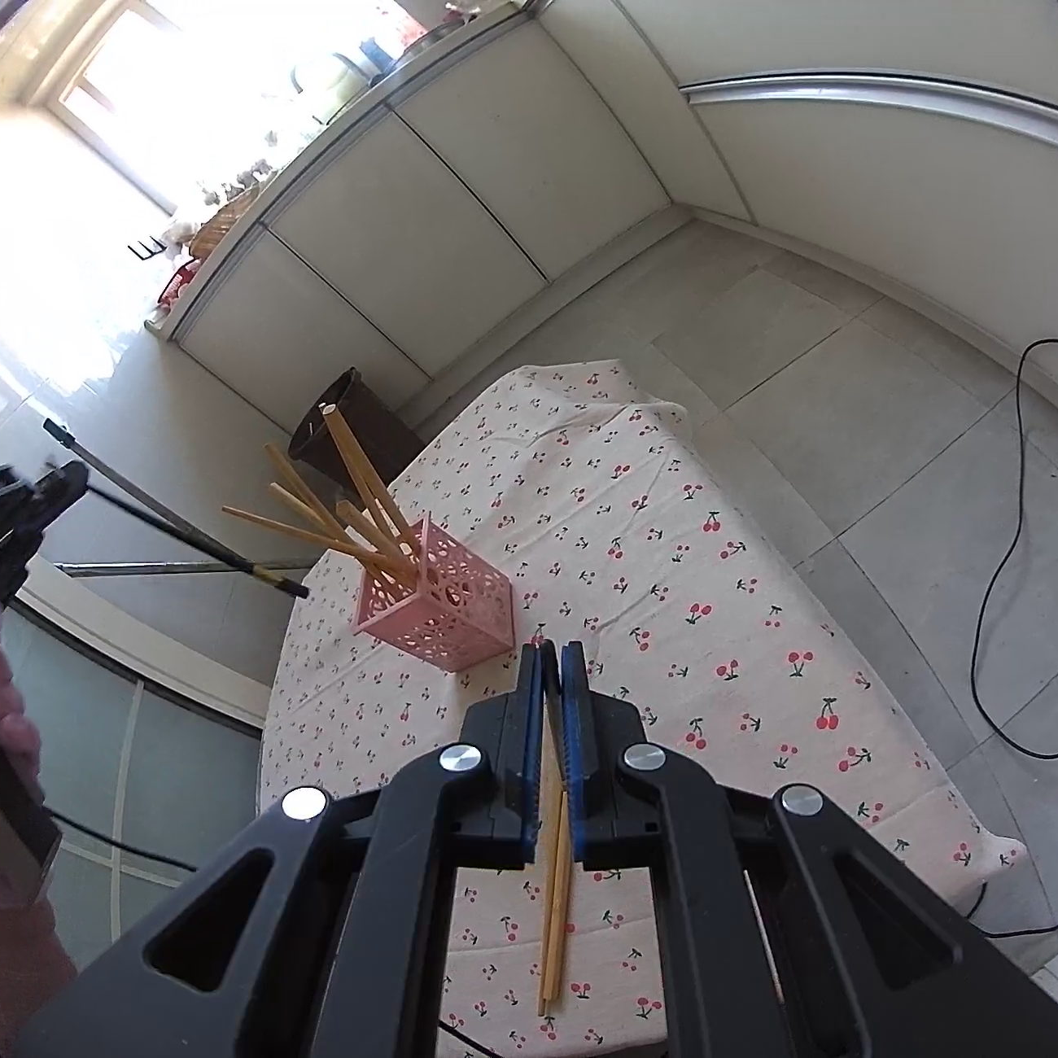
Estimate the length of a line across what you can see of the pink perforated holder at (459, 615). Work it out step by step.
Real span ≈ 9.4 cm
Opposite edges: (405, 652), (480, 559)
Apparent span = sqrt((480 - 405)^2 + (652 - 559)^2) = 119 px
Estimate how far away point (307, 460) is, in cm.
105.4
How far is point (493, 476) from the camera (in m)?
0.506
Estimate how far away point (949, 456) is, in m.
0.466
